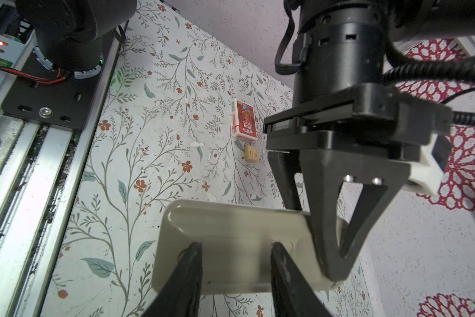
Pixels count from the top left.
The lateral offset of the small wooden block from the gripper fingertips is 1.4 in to the right.
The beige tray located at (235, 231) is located 0.4 in from the end effector's fingertips.
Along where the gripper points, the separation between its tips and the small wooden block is 11.9 in.
